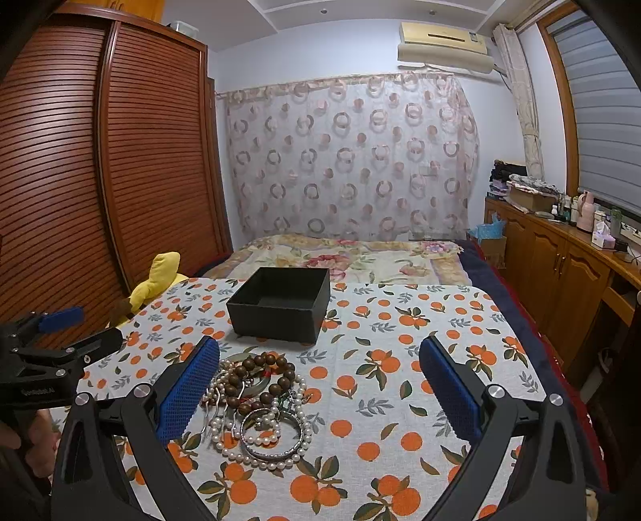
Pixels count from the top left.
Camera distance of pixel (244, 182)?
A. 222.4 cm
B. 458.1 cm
A. 222.4 cm
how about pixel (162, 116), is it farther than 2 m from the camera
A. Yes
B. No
B. No
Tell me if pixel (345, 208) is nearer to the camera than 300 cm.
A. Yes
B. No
A. Yes
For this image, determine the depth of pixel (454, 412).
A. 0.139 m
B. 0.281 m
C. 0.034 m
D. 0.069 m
D. 0.069 m
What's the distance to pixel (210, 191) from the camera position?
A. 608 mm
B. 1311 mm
B. 1311 mm
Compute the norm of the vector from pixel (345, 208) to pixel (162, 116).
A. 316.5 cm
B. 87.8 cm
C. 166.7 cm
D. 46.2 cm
C. 166.7 cm
